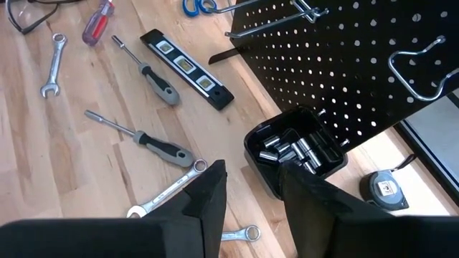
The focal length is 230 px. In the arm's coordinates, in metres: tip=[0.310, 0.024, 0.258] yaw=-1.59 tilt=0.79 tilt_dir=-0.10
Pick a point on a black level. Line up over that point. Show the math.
Black level: at (188, 68)
Going straight down, the gripper lands at: (226, 215)
Gap right in the picture ~ -0.077 m
Gap up in the picture ~ 0.264 m
Picture right, in the arm's axes = (cos(yaw), sin(yaw)) = (cos(-1.59), sin(-1.59)) = (-0.019, -1.000)
Picture up, in the arm's axes = (-sin(yaw), cos(yaw)) = (1.000, -0.019)
Move = gap right * picture right + gap up * picture up = -0.077 * (-0.019, -1.000) + 0.264 * (1.000, -0.019) = (0.265, 0.072) m
Goal = tip + move = (0.310, 0.024) + (0.265, 0.072) = (0.575, 0.096) m
Distance to move = sqrt(0.265**2 + 0.072**2) = 0.275 m
Lined up already (within 0.02 m)? 0.275 >= 0.02, so no
